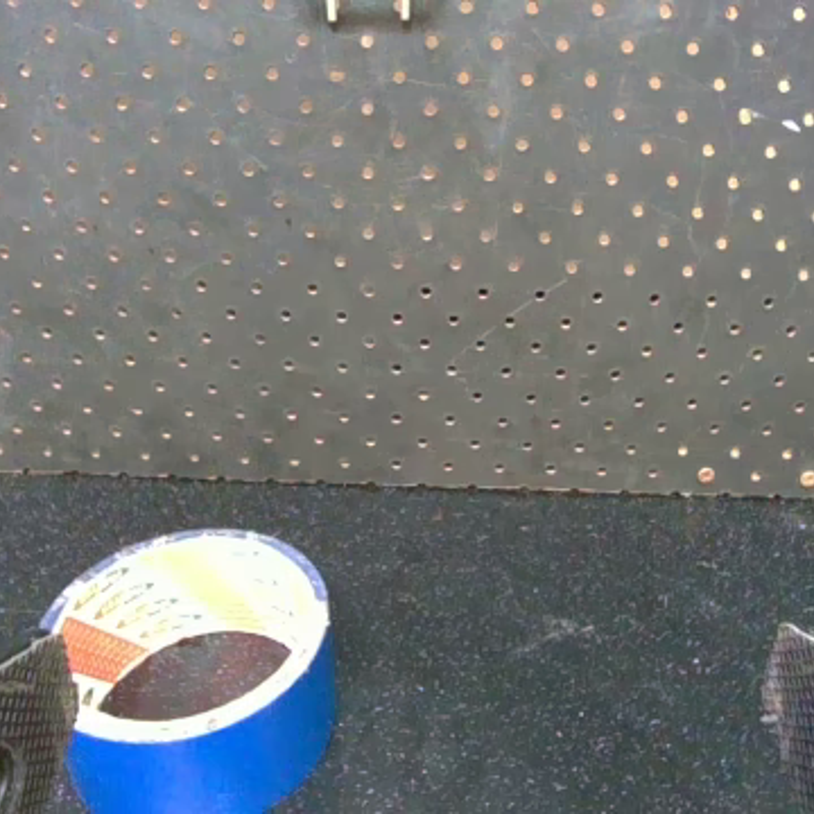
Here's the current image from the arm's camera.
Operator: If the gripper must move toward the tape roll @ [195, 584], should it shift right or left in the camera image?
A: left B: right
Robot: A
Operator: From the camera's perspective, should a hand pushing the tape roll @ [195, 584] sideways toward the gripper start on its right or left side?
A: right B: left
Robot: B
